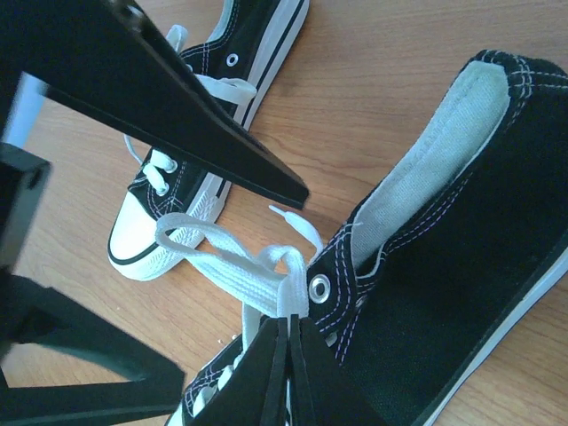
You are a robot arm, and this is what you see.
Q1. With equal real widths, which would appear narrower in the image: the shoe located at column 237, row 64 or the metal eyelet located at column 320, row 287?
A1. The shoe.

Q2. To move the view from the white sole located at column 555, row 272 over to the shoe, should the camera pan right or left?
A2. Left.

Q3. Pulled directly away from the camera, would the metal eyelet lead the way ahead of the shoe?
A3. No.

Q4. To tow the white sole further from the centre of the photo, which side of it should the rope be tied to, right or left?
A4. Right.

